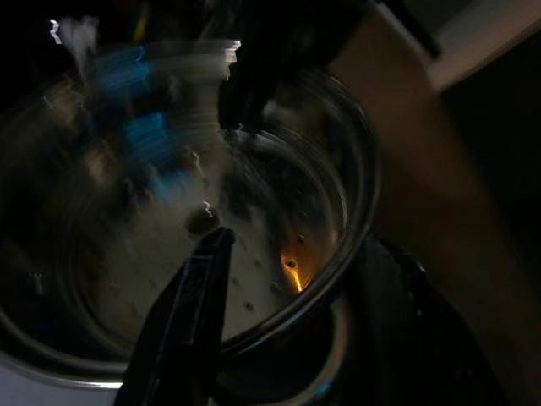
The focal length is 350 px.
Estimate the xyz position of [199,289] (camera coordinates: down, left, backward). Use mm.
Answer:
(20, 17, -79)

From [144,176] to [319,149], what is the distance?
9.8 cm

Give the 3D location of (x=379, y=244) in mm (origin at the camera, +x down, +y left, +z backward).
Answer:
(12, -30, -99)

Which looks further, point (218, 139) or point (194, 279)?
point (218, 139)

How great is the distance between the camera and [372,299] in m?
0.095

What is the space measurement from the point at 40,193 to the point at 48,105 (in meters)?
0.045

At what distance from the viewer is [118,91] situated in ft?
0.615

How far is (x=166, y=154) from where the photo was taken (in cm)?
20.0

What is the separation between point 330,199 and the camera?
17.1cm

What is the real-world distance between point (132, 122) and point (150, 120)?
10 mm

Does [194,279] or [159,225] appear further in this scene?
[159,225]

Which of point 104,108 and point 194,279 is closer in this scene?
point 194,279

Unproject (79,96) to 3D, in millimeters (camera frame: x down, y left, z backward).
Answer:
(-55, 101, -180)

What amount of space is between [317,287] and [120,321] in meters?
0.097

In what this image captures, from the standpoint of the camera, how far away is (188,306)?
0.074 meters

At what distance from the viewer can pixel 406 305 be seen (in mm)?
79

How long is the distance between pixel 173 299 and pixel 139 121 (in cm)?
14.9

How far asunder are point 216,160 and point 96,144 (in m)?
0.066

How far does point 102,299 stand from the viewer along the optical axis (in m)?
0.158

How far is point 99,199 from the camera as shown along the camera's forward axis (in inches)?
7.21

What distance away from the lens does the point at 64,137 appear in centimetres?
18.0
